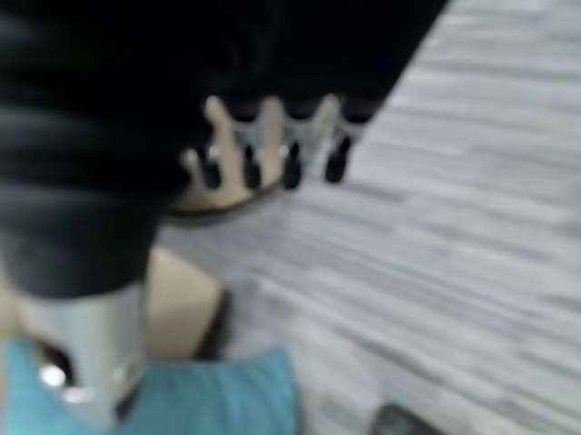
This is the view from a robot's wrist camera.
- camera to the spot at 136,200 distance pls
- 6.6 cm
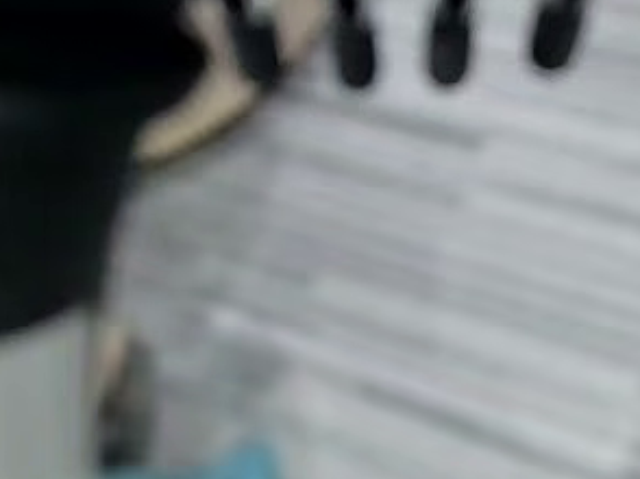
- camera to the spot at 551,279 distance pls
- 57.1 cm
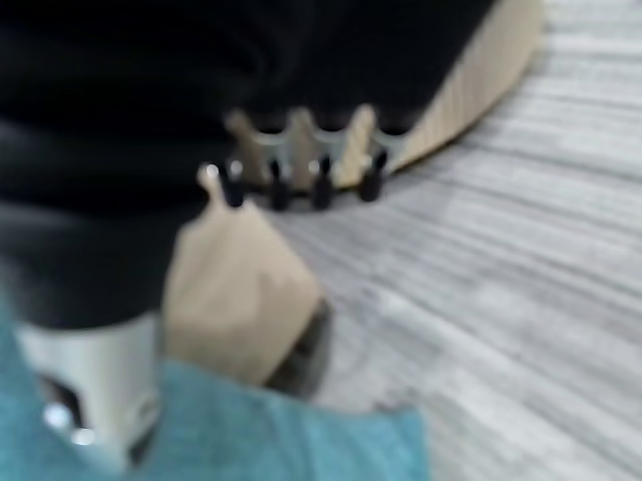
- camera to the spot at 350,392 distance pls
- 35.1 cm
